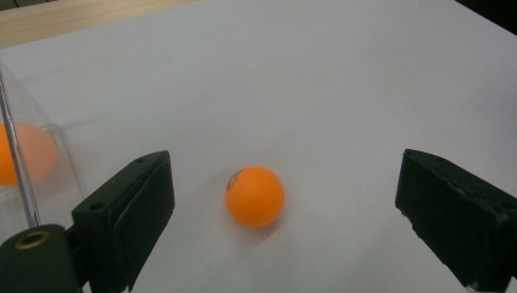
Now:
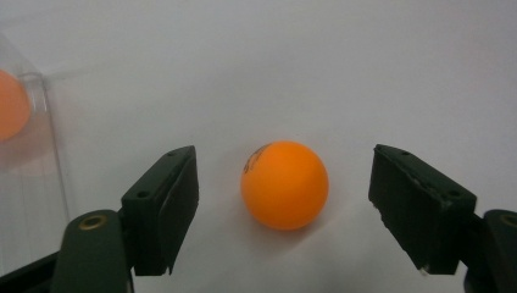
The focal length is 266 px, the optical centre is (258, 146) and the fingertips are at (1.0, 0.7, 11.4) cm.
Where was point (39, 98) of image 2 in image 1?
[59, 143]
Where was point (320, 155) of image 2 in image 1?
[278, 175]
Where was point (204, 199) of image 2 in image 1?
[194, 211]
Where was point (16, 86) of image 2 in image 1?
[42, 134]
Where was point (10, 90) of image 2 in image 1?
[38, 138]
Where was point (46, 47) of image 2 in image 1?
[59, 101]
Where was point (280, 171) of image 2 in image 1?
[252, 187]
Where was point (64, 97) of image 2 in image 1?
[77, 142]
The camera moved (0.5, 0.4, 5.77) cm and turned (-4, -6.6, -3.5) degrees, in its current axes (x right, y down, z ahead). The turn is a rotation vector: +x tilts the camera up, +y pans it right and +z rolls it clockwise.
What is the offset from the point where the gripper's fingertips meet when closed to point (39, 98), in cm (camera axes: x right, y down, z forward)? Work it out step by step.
In image 1: (59, 143)
Lens distortion: small
With the camera's turn undone = (59, 143) rotated by (4, 6.6, 3.5) degrees = (103, 115)
Shift in x = 103 - 39 = 64 px
Pixels from centre = 103 - 258 = -155 px
Depth = (focal length * move right - pixels from centre * move ahead) / shift = (266 * 0.5 - (-155) * 5.77) / 64 = (133 - (-894.35)) / 64 = 1027.35 / 64 = 16.1 cm
Right of the camera ≈ -13.4 cm
Down from the camera ≈ -3.0 cm
Offset = (right, down, depth) - fingertips = (-13.4, -3.0, 16.1) - (1.0, 0.7, 11.4) = (-14.4, -3.7, 4.7) cm
Is that point where the fingertips would close? no
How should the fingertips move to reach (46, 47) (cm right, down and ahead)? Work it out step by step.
In image 1: (59, 101)
Lens distortion: small
With the camera's turn undone = (59, 101) rotated by (4, 6.6, 3.5) degrees = (104, 75)
Shift in x = 104 - 46 = 58 px
Pixels from centre = 104 - 258 = -154 px
Depth = (focal length * move right - pixels from centre * move ahead) / shift = (266 * 0.5 - (-154) * 5.77) / 58 = (133 - (-888.58)) / 58 = 1021.58 / 58 = 17.6 cm
Right of the camera ≈ -14.2 cm
Down from the camera ≈ -6.7 cm
Offset = (right, down, depth) - fingertips = (-14.2, -6.7, 17.6) - (1.0, 0.7, 11.4) = (-15.2, -7.4, 6.2) cm
Is that point where the fingertips would close? no
